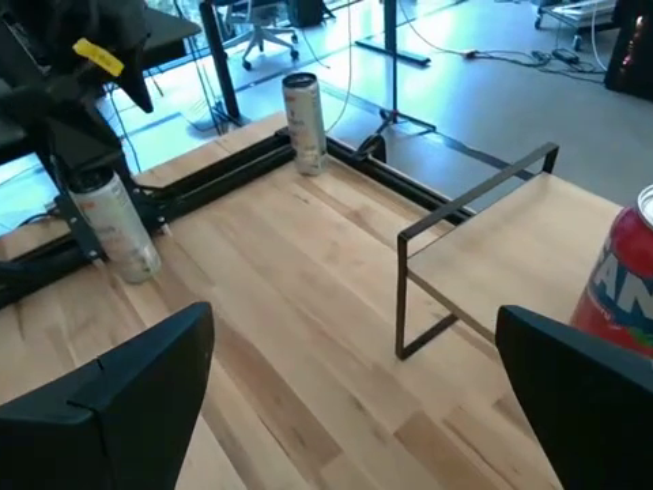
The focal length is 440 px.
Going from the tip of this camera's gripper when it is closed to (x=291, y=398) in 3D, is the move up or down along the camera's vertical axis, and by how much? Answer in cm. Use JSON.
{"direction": "down", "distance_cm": 14.0}

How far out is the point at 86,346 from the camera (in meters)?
0.54

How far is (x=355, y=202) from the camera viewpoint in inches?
27.09

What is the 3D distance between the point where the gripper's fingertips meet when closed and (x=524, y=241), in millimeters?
316

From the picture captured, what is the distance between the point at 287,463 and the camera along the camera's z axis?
408 mm

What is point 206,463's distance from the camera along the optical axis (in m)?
0.42

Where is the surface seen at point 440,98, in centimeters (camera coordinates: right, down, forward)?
(71.8, -92.3, 278.1)

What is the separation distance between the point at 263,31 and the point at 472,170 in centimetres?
227.5

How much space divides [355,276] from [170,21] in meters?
0.86

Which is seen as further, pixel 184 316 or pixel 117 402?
pixel 184 316

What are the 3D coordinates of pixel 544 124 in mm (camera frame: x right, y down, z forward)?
(1198, -660, 2408)

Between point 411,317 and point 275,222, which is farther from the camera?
point 275,222

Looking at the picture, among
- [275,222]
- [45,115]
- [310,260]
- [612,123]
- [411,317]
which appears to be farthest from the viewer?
[612,123]

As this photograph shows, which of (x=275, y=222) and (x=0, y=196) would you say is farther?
(x=0, y=196)

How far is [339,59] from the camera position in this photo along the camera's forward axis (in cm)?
343.1

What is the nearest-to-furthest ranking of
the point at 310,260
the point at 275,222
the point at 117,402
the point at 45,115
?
1. the point at 117,402
2. the point at 45,115
3. the point at 310,260
4. the point at 275,222

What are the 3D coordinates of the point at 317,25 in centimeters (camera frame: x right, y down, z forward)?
(-7.6, -190.9, 381.8)

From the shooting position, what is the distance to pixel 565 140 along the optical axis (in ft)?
7.46

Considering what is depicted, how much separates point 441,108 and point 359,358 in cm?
247.9

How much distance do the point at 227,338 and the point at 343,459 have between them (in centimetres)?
19.8

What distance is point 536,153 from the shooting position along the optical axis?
0.42 meters

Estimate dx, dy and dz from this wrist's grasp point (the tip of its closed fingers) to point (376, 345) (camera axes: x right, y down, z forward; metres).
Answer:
(0.045, 0.093, 0.384)

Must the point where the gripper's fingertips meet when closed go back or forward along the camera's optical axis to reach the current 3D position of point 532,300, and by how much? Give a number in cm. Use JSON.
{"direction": "forward", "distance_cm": 22.6}

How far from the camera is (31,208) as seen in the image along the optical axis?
2.25 m

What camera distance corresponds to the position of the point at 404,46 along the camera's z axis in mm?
3473

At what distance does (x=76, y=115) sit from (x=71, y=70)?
42 millimetres

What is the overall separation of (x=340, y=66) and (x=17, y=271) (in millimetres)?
3099
